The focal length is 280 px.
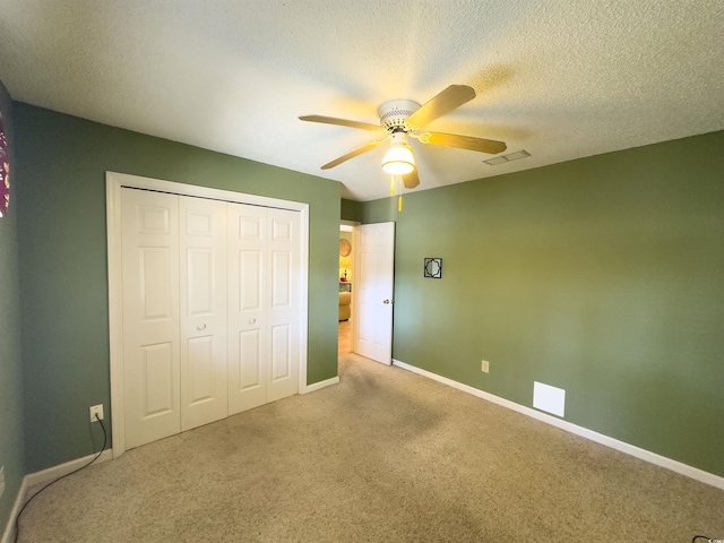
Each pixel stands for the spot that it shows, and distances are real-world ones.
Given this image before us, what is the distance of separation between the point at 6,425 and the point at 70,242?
1.10 metres

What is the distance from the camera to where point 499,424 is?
261 centimetres

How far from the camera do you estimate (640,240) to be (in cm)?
222

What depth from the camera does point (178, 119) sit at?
1.91 m

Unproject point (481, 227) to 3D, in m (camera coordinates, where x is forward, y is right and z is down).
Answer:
(3.18, 1.36, -0.50)

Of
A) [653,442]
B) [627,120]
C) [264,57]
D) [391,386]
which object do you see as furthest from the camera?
[391,386]

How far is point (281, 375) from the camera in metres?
3.00

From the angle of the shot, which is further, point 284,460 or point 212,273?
point 212,273

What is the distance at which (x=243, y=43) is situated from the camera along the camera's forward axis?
1.24m

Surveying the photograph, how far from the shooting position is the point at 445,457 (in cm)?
214

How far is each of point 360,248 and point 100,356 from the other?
3.23 metres

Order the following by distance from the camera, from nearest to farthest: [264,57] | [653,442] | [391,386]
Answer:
[264,57] < [653,442] < [391,386]

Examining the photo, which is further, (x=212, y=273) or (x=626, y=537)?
(x=212, y=273)

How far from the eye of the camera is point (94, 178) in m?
1.96

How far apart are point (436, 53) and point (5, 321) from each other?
2.59 m

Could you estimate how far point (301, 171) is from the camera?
299cm

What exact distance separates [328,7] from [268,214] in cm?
200

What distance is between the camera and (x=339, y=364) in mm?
4043

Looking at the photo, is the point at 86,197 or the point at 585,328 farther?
the point at 585,328

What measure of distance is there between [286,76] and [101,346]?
7.31 feet

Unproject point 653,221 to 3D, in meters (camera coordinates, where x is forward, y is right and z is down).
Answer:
(2.17, 2.26, -0.39)

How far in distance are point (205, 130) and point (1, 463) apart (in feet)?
7.30

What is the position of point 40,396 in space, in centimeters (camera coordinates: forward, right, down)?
(181, -209, 81)
